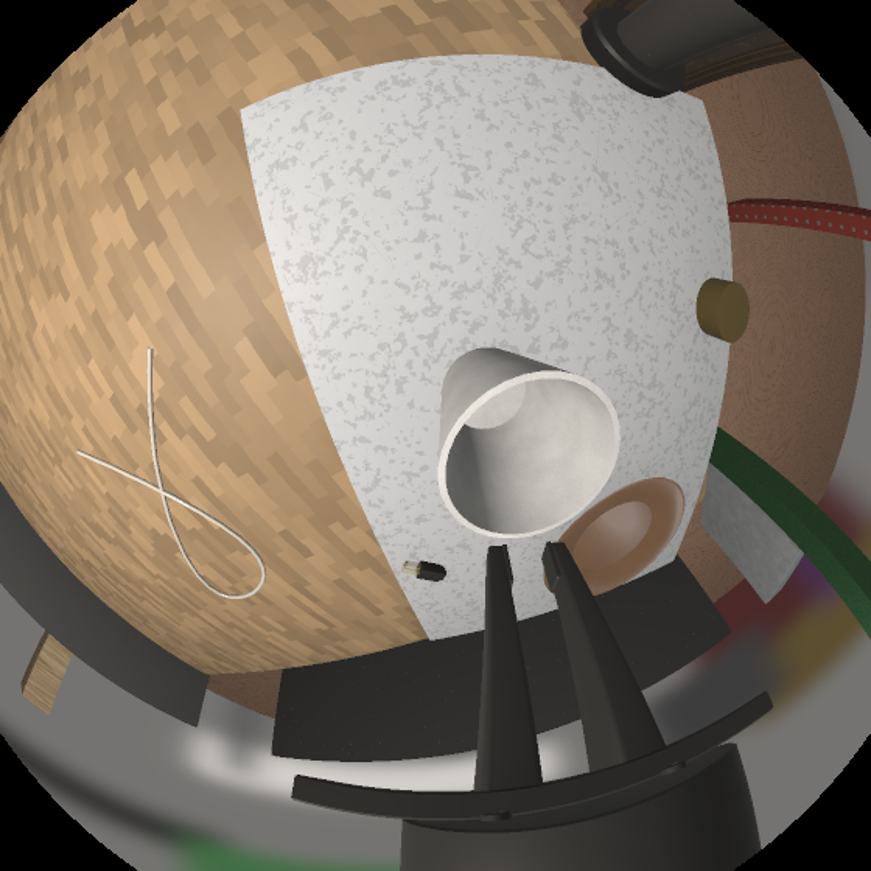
Operator: Is point [145, 428] to the gripper's left or to its right?
Robot: left
Operator: Tell me the gap between the fingertips and the plug located at [425, 570]. (in centimeters) A rough figure will do. Don't use digits.
Robot: twenty-one centimetres
Operator: To point the jaws dead-on at the cylinder located at [722, 310], how much should they move horizontally and vertically in the gripper's own frame (centimeters)? A rough figure will do. Don't use digits.
Robot: right by twenty centimetres and up by eight centimetres
Operator: The plate located at [624, 532] is to the right of the end effector, true? True or false?
Robot: true
Operator: To get the tool pointing straight at point [689, 302], which way do I go and by how much (centimeters)? A rough figure will do. Don't use digits.
Robot: right by eighteen centimetres and up by eight centimetres
Operator: Please estimate the fingertips' distance from the cup located at [521, 444]. (in centimeters) A rough figure will do. Don't use digits.
Robot: twelve centimetres
Operator: From the jaws, how far left or right is point [666, 465] (centimeters)? A rough figure will do. Don't use digits.
Robot: right by twenty-one centimetres
Operator: How far must I push the gripper forward so the fingertips line up with the plate located at [624, 532] (centimeters)? A rough figure will do. Don't use digits.
Robot: fifteen centimetres
